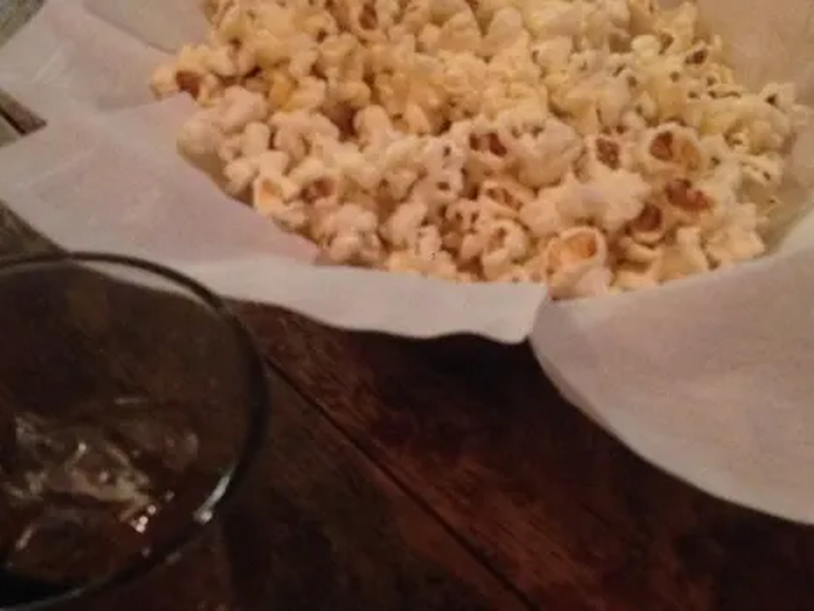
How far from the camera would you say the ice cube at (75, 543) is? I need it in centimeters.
39.7 centimeters
